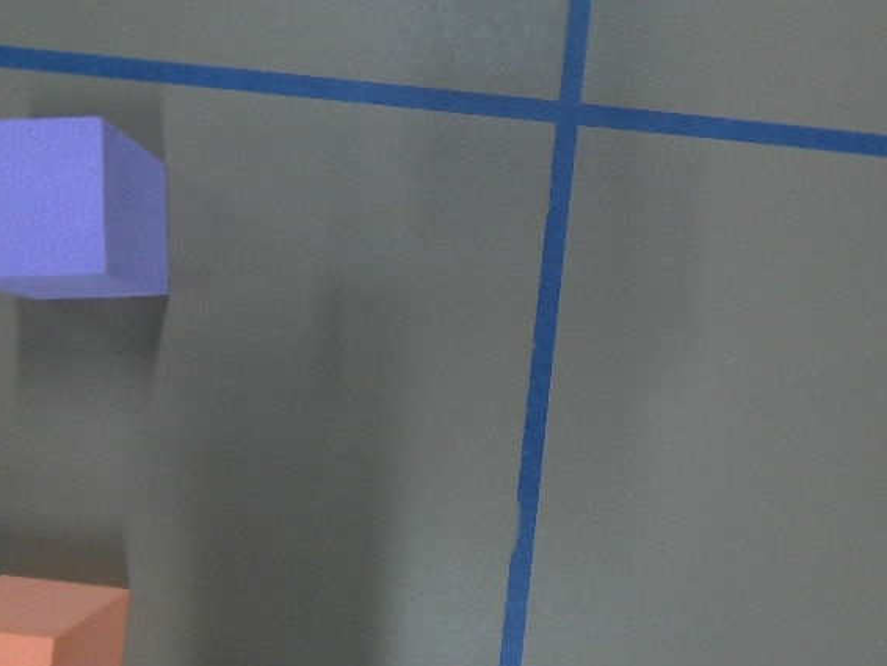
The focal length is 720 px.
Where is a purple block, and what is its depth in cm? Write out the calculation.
Position in the image: (61, 196)
Endpoints: (64, 118), (64, 296)
Span in pixels = 296 − 118 = 178 px
Physical span ≈ 7.4 cm
Depth = focal length × physical span ÷ span in pixels = 720 × 7.4 ÷ 178 = 29.9 cm
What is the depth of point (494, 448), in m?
0.334
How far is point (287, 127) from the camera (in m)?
0.333
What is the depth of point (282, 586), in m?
0.333
